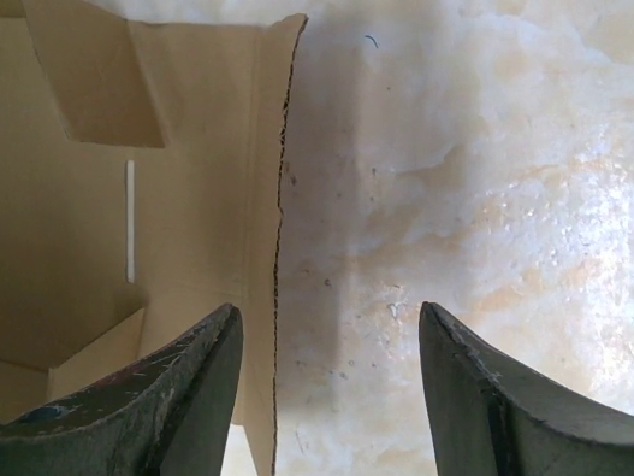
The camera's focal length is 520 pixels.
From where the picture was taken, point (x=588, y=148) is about 184mm away.
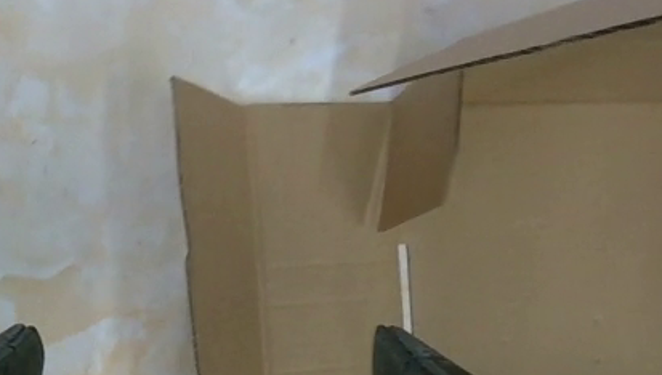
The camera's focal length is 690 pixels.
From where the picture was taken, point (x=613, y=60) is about 295mm away.
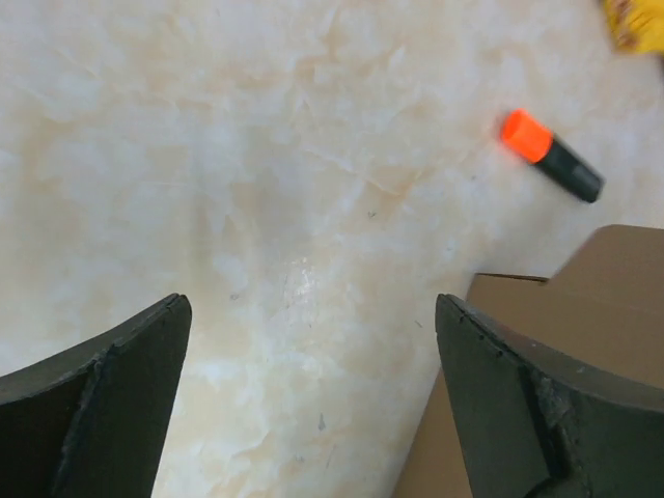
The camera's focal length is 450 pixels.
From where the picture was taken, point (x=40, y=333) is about 211mm away.
